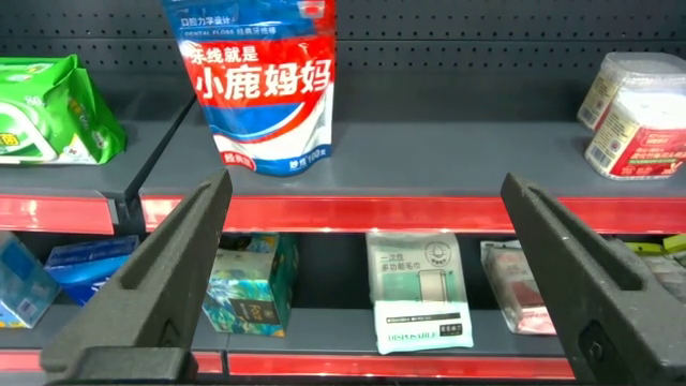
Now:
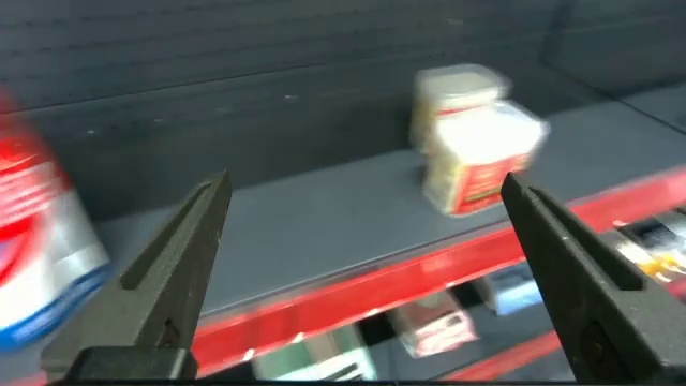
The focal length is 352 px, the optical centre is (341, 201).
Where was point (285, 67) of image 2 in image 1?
[472, 37]
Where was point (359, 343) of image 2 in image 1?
[466, 297]
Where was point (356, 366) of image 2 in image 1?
[459, 315]
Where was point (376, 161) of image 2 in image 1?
[542, 125]
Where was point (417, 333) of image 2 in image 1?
[521, 311]
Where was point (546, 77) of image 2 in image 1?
out of view
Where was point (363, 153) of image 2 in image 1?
[530, 117]
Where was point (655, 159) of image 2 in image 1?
out of view
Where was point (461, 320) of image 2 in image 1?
hidden
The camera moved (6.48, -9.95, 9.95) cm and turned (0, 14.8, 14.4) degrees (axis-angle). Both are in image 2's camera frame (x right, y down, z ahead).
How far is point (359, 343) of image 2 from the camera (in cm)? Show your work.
Match in image 1: (466, 297)
Lens distortion: small
Corrected for the turn = (466, 297) rotated by (0, -14.8, -14.4) degrees = (389, 270)
Disparity in y = 270 − 343 = -73 px
Pixels from centre = 270 − 201 = 69 px
Depth = (focal length × move down − pixels from centre × move ahead) ÷ disparity = (352 × (-9.95) − 69 × 9.95) ÷ (-73) = (-3502.4 − 686.55) ÷ (-73) = -4188.95 ÷ (-73) = 57.4 cm
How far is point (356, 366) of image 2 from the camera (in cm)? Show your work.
Match in image 1: (459, 315)
Lens distortion: small
Corrected for the turn = (459, 315) rotated by (0, -14.8, -14.4) degrees = (388, 288)
Disparity in y = 288 − 366 = -78 px
Pixels from centre = 288 − 201 = 87 px
Depth = (focal length × move down − pixels from centre × move ahead) ÷ disparity = (352 × (-9.95) − 87 × 9.95) ÷ (-78) = (-3502.4 − 865.65) ÷ (-78) = -4368.05 ÷ (-78) = 56.0 cm
